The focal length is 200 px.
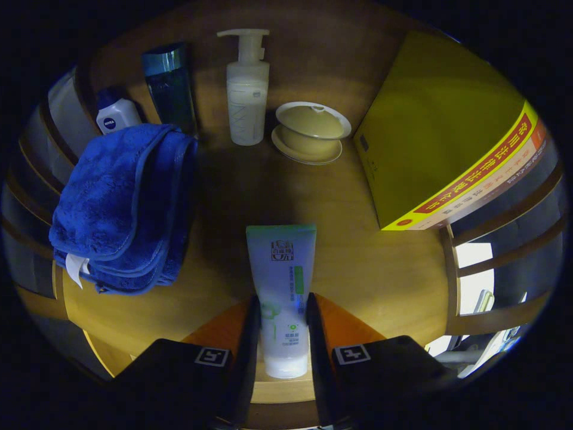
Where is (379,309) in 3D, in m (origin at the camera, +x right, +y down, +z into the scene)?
(0.110, 0.125, 0.184)

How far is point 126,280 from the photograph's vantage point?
119 mm

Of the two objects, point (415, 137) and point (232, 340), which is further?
point (415, 137)

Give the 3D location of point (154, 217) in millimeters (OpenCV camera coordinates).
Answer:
(-107, 1, 132)

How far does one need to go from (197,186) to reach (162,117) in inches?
5.01

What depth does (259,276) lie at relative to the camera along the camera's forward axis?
11.8 centimetres

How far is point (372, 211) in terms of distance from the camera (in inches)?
9.25

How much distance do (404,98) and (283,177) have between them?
0.189 meters

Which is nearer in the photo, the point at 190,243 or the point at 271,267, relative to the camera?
the point at 271,267

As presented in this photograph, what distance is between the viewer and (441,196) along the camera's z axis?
13.5 cm

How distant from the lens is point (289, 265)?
117 mm

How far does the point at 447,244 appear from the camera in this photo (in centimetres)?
21.6

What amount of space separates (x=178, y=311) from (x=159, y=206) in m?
0.125

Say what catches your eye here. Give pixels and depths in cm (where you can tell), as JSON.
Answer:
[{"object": "large yellow box", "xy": [434, 131], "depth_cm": 12.3}, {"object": "white pump bottle", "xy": [248, 89], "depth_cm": 17.5}, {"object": "saucer", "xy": [308, 159], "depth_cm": 24.5}, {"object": "folded blue towel", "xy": [126, 209], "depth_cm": 11.5}, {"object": "wooden countertop", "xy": [374, 269], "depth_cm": 20.4}, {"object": "dark teal bottle", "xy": [170, 86]}]

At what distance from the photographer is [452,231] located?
8.35 inches

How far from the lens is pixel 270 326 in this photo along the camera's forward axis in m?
0.112

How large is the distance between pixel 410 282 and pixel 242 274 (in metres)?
0.208
